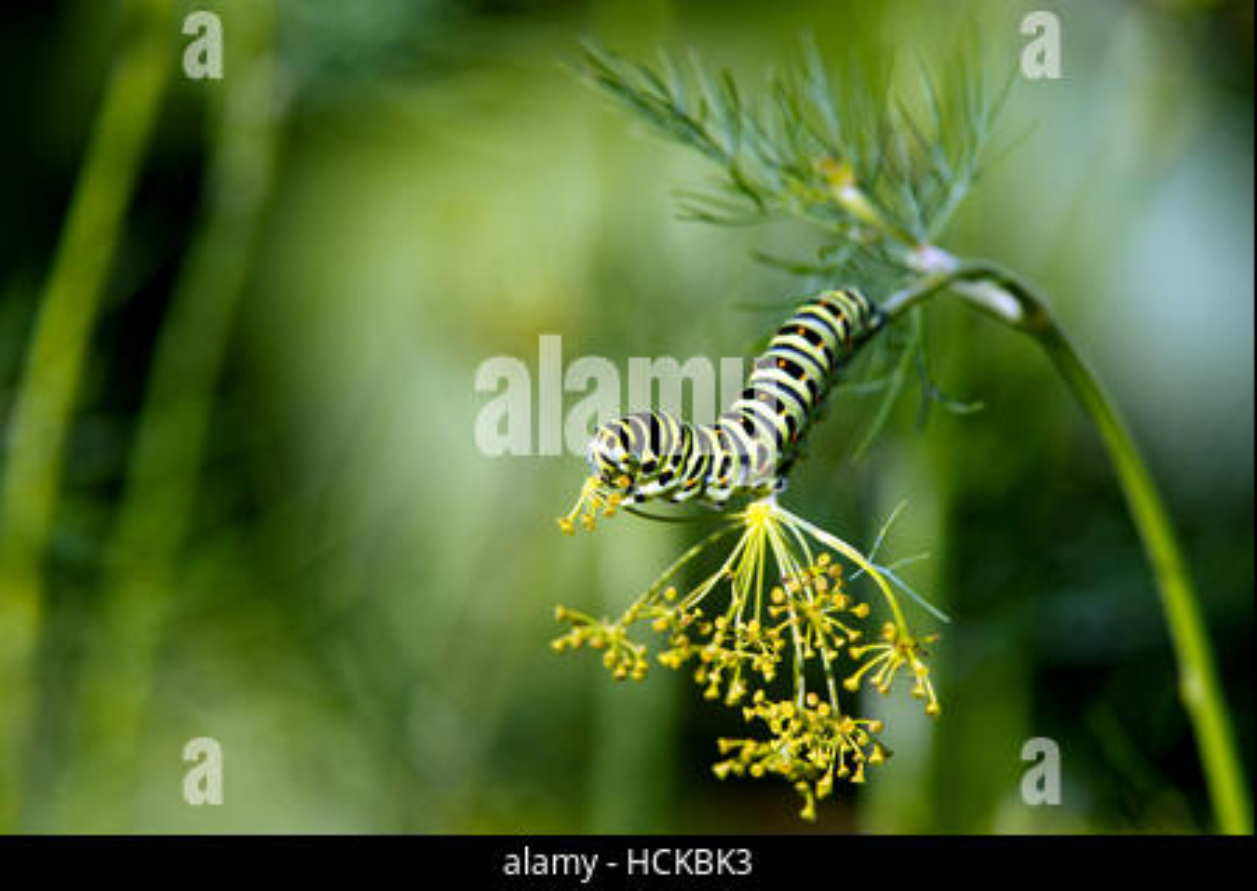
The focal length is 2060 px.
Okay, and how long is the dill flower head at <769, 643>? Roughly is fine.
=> 46 millimeters
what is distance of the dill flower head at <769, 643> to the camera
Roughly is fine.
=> 224 millimeters
